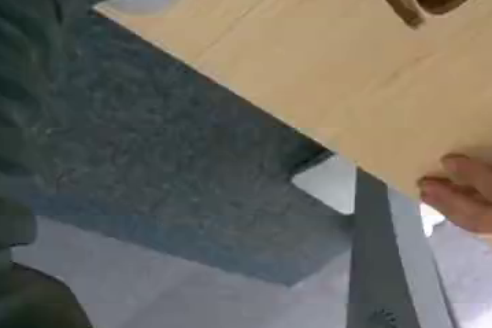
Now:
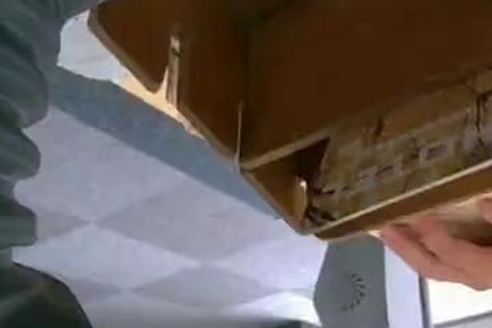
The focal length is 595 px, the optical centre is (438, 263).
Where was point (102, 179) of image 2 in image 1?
[110, 284]
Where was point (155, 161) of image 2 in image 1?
[160, 253]
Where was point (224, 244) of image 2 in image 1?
[241, 327]
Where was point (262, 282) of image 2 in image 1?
out of view
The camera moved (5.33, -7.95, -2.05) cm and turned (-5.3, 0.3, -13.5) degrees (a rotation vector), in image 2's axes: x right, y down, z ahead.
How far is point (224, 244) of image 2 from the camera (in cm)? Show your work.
Same point in image 1: (241, 327)
Lens distortion: small
With the camera's turn undone = (241, 327) rotated by (5.3, -0.3, 13.5) degrees = (235, 224)
Parallax in y = 224 - 244 = -20 px
Pixels from centre = 224 - 263 = -39 px
Depth = (focal length · move down - pixels from centre · move ahead) / parallax = (595 · (-7.95) - (-39) · (-2.05)) / (-20) = (-4730.25 - 79.95) / (-20) = -4810.2 / (-20) = 240.5 cm
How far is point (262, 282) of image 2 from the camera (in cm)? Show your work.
Same point in image 1: out of view, so can't triangulate
Depth by eye ≈ 285.5 cm
